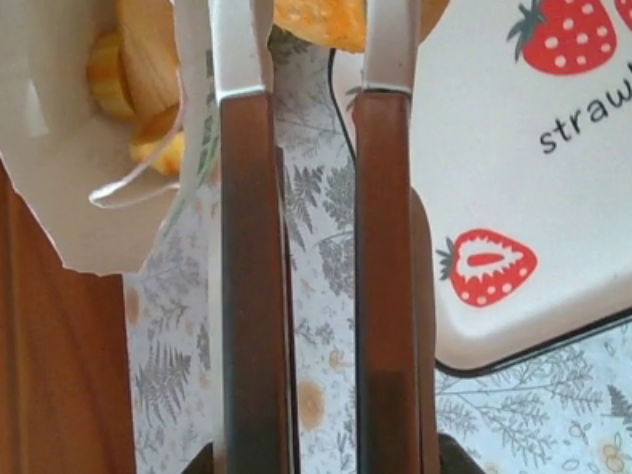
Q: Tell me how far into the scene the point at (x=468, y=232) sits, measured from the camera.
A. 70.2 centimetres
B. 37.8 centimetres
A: B. 37.8 centimetres
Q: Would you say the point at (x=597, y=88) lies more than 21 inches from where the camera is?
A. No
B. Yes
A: A. No
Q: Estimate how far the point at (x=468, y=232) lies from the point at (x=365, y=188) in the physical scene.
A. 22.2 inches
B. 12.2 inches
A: B. 12.2 inches
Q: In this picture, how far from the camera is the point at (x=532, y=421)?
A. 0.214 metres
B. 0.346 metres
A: B. 0.346 metres
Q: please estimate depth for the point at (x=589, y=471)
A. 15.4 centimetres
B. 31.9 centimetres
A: B. 31.9 centimetres
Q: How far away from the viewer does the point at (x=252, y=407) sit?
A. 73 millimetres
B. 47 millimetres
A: A. 73 millimetres
